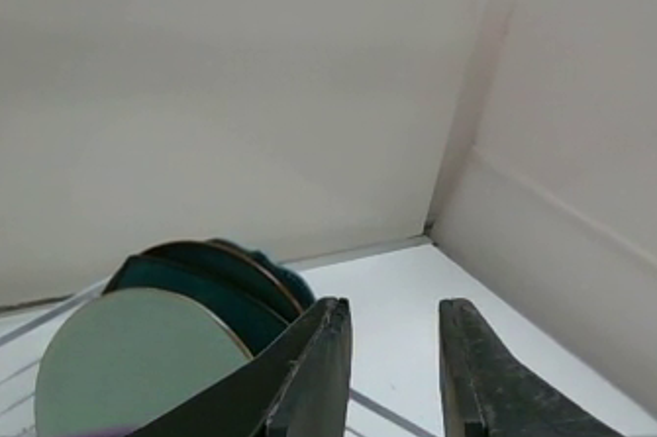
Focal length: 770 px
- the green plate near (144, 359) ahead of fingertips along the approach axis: 18.1 cm.
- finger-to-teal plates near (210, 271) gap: 41.7 cm.
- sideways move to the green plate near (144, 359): Left: 18.5 cm.
